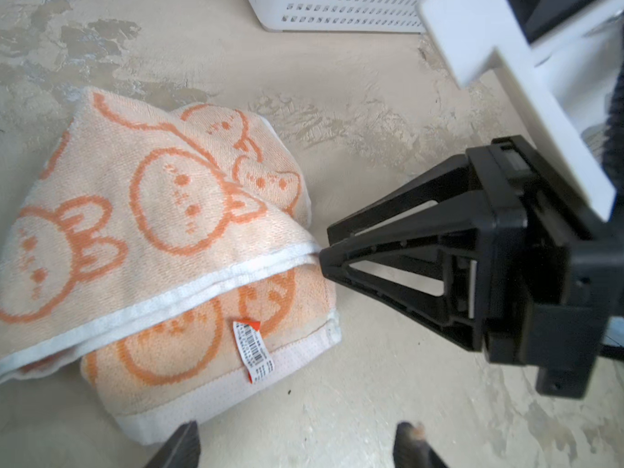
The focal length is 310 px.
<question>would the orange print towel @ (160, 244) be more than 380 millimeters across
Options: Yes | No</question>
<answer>No</answer>
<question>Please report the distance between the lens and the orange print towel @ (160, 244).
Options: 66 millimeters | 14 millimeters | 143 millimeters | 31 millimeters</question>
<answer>143 millimeters</answer>
